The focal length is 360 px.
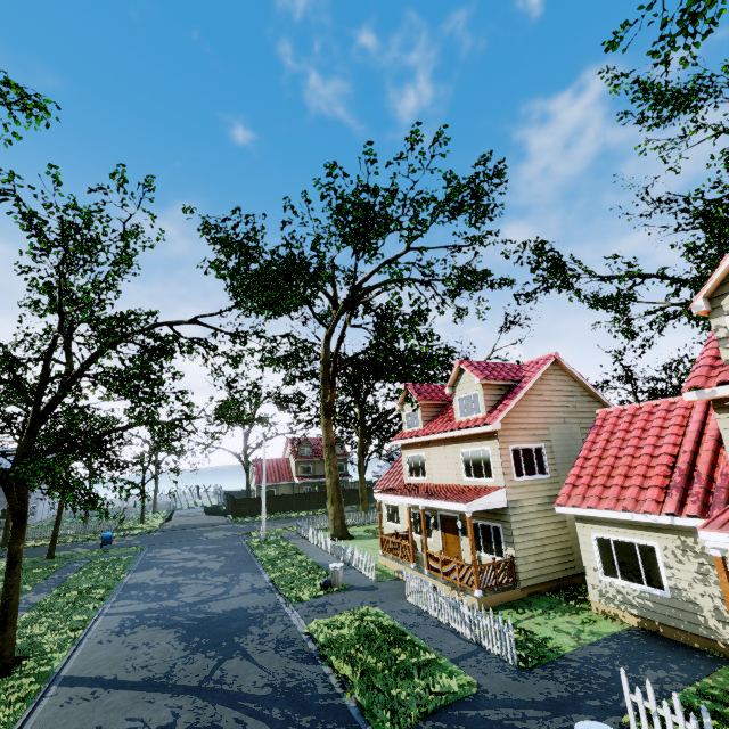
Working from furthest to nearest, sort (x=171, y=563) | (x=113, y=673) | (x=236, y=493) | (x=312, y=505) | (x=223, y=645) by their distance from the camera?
(x=236, y=493), (x=312, y=505), (x=171, y=563), (x=223, y=645), (x=113, y=673)

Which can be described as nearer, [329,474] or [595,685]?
[595,685]

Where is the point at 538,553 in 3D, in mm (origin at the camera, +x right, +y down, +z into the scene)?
(6728, 7301, 14117)

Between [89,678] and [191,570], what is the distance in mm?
11428

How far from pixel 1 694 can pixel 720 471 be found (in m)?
19.6

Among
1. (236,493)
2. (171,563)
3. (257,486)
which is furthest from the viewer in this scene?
(236,493)

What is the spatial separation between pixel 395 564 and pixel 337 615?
526 cm

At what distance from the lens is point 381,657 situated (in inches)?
389

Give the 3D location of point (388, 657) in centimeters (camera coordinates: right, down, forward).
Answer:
(66, 795, 988)

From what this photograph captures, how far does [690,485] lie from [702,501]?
28.6 inches

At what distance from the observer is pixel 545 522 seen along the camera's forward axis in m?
14.6

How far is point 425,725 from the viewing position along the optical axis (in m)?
7.51

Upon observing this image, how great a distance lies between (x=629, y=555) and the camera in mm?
10977

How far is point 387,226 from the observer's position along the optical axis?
19797 mm

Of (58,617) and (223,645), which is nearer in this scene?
(223,645)

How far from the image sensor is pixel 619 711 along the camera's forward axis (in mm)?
7430

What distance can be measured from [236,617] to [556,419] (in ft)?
50.6

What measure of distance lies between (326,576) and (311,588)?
1.59 metres

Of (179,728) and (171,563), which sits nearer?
(179,728)

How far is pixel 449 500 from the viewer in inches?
568

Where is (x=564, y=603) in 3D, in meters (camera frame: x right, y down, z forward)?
(6.95, 8.29, 12.66)

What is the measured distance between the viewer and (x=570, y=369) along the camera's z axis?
17.3 metres

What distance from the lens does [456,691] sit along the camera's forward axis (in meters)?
8.44
